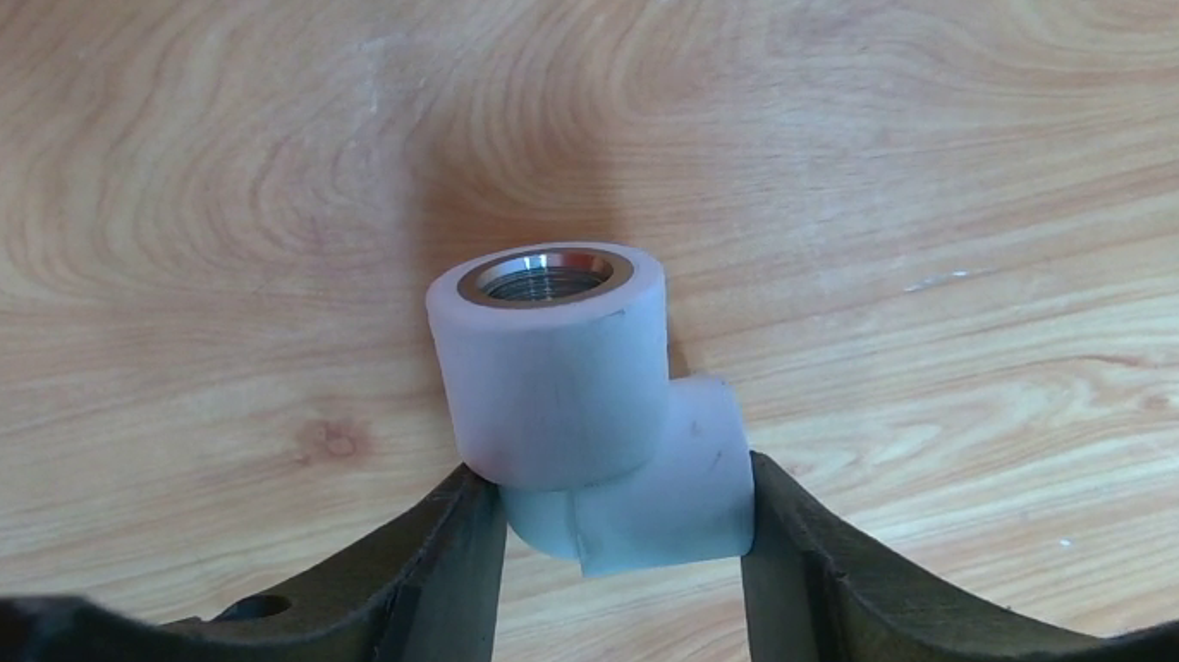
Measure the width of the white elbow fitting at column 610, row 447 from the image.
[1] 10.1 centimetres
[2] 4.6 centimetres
2
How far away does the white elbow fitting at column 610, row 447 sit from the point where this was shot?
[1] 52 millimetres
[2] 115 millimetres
2
